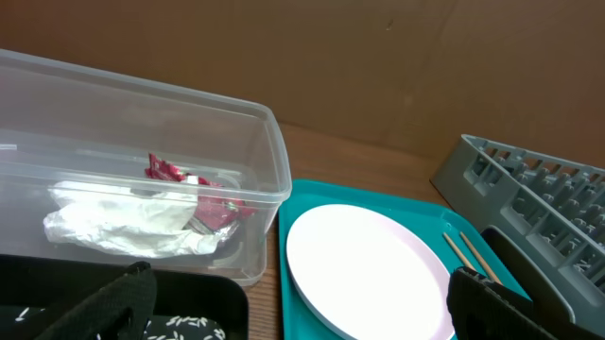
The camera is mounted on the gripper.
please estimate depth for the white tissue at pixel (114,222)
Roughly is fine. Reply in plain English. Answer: The camera is 25 cm from the white tissue at pixel (114,222).
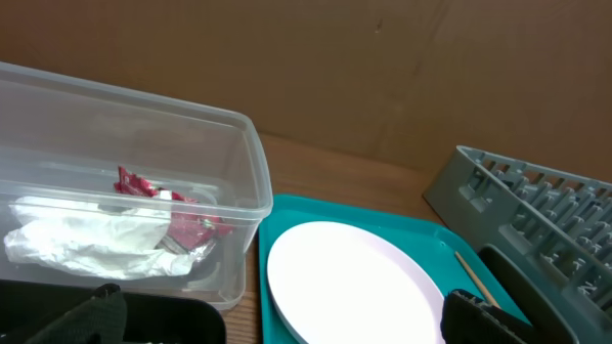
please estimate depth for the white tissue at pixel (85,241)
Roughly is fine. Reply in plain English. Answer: The camera is 25 cm from the white tissue at pixel (85,241).
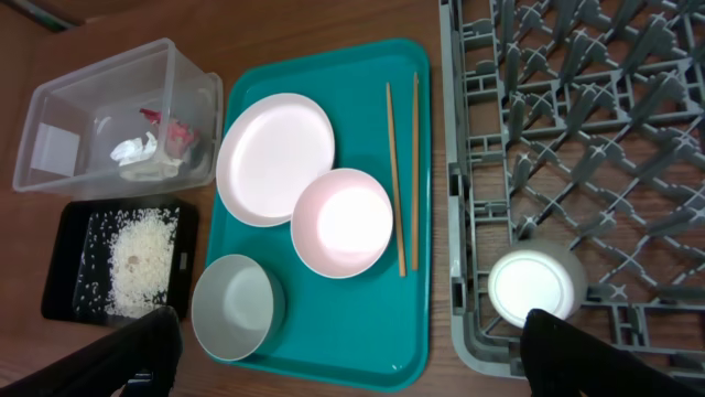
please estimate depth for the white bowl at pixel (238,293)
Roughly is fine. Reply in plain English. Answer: The camera is 47 cm from the white bowl at pixel (238,293).
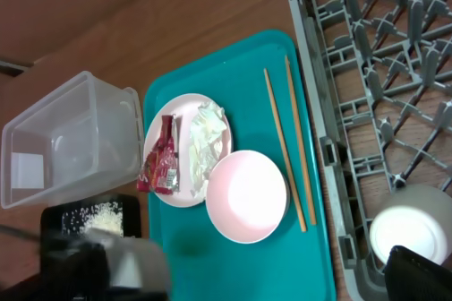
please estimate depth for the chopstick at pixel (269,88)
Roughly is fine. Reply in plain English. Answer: The camera is 43 cm from the chopstick at pixel (269,88).
